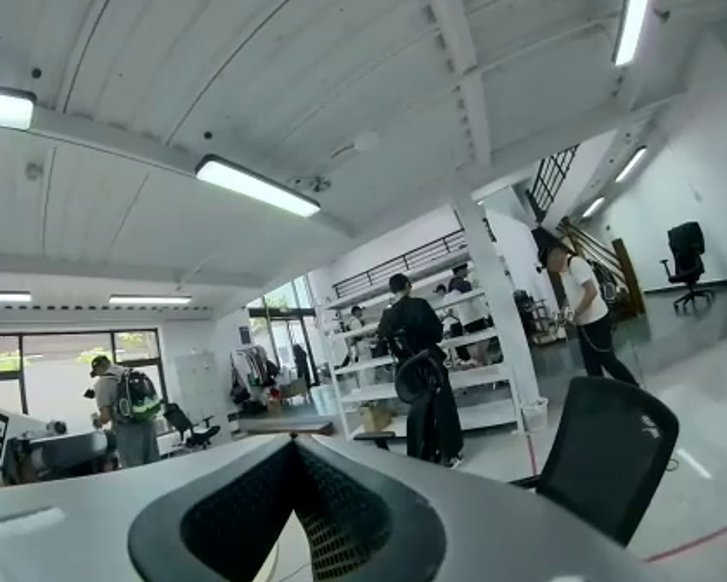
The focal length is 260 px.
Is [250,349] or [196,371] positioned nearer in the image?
[196,371]

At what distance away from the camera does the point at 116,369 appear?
4.991 ft

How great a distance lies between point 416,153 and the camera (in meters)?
2.607

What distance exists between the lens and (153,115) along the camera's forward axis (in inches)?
44.06

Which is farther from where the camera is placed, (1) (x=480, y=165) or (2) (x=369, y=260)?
(2) (x=369, y=260)

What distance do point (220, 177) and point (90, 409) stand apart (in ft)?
15.195

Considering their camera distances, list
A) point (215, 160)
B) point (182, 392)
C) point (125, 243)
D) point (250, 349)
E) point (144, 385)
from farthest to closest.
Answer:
point (250, 349) → point (182, 392) → point (125, 243) → point (144, 385) → point (215, 160)

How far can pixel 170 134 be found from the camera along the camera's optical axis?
1.311 metres

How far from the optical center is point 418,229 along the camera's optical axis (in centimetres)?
840.6

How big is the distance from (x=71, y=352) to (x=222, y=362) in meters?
3.103

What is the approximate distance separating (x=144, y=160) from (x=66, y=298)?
3390 millimetres

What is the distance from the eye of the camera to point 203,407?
393.5cm

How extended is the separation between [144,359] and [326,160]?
485.9 cm

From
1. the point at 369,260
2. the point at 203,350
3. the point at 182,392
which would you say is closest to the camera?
the point at 182,392

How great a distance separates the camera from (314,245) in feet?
12.445

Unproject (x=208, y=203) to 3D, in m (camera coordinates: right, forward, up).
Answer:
(-1.421, 2.127, 0.866)

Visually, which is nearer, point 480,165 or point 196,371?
point 480,165

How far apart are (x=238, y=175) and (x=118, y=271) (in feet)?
7.309

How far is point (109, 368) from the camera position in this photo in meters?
1.509

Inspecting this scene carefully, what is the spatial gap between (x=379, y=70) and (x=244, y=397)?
5.780 m

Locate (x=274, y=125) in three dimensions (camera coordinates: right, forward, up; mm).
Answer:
(-588, 1673, 1227)

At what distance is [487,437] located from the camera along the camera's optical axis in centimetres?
242.4

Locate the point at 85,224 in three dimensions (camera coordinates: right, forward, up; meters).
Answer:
(-2.450, 1.499, 0.683)
